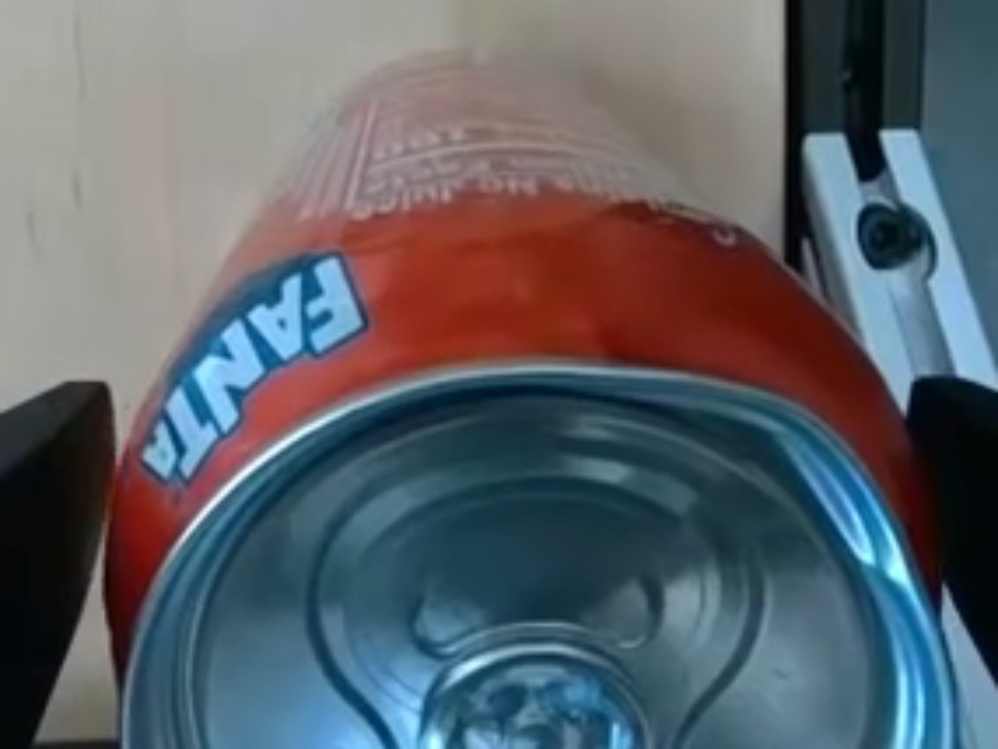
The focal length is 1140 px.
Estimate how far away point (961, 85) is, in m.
1.020
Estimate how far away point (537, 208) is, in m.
0.079
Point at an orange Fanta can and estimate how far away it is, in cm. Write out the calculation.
Location: (481, 302)
Opposite edges: (124, 456), (912, 456)
Size in the image = 912 − 124 = 788 px
Real size ≈ 5.4 cm
Depth = focal length × real size / size in the image = 1140 × 5.4 / 788 = 7.8 cm
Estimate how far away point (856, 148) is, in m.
0.188
